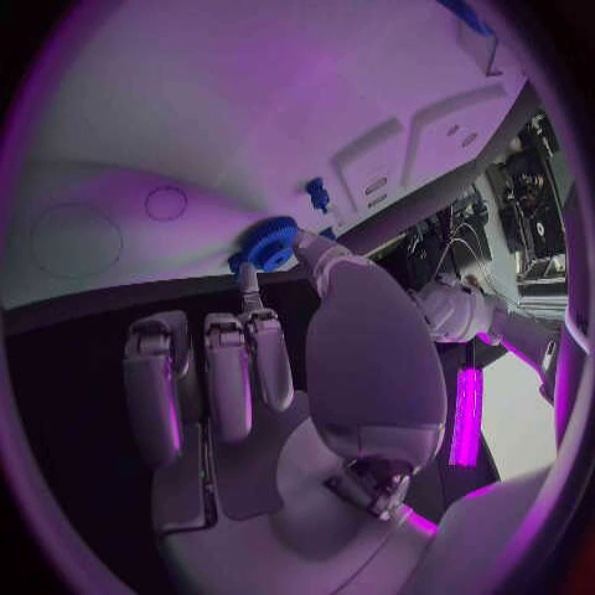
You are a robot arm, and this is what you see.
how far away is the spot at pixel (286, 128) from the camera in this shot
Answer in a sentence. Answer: In camera coordinates, the spot at pixel (286, 128) has a depth of 6.7 centimeters.
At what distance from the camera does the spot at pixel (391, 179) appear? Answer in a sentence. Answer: The camera sees the spot at pixel (391, 179) at a depth of 14.3 centimeters.
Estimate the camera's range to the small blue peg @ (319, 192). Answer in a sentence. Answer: In camera coordinates, the small blue peg @ (319, 192) has a depth of 11.8 centimeters.
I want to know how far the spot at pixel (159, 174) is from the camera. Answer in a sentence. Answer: In this image, the depth of the spot at pixel (159, 174) is roughly 5.5 centimeters.
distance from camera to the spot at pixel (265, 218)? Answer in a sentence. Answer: Measured from the camera, the spot at pixel (265, 218) is 14.1 centimeters away.
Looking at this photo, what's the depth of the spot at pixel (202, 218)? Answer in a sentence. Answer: The distance from the camera to the spot at pixel (202, 218) is 10.1 centimeters.
